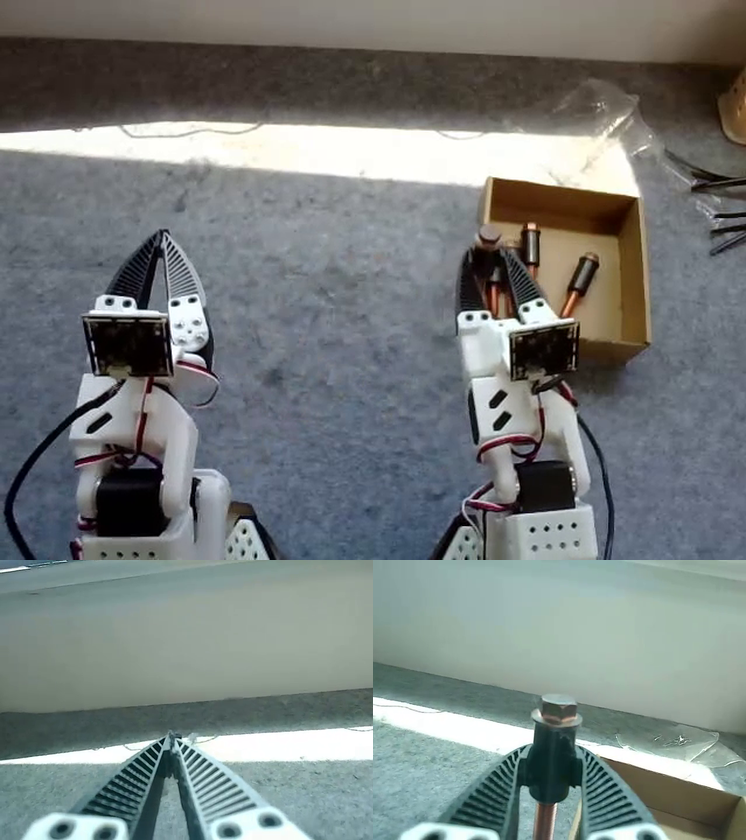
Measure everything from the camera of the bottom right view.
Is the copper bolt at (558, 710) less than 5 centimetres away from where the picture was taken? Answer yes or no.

No.

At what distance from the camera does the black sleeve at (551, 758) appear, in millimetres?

111 millimetres.

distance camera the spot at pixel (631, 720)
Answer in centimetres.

46.3 centimetres.

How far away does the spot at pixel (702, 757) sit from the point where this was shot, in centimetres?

34.6 centimetres.

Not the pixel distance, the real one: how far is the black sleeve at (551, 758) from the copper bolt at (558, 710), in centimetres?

2.1 centimetres.

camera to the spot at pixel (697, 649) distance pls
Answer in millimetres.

421 millimetres.

